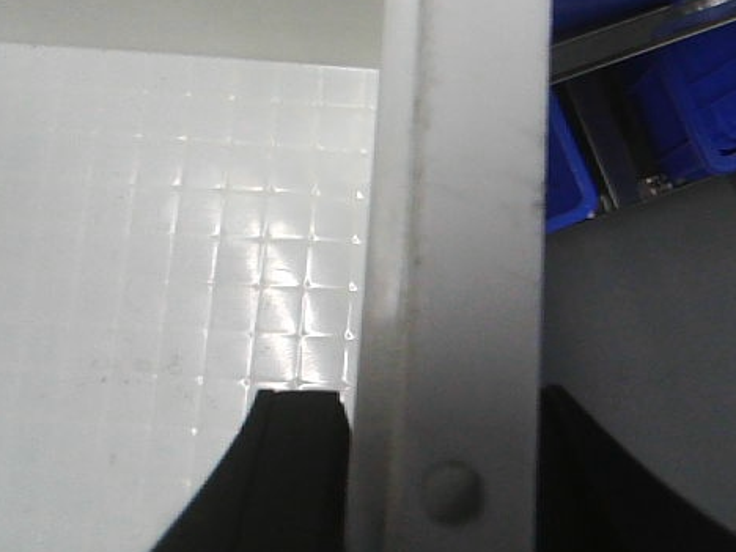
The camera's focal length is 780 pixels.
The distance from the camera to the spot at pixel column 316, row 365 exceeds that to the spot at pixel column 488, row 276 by 0.229 metres.
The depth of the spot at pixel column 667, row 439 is 1.075 metres.
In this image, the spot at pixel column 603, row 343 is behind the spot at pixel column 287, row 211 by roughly 0.793 metres.
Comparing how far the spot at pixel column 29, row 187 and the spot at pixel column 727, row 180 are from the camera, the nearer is the spot at pixel column 29, row 187.
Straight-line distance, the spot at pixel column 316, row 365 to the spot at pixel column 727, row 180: 1.014 metres.
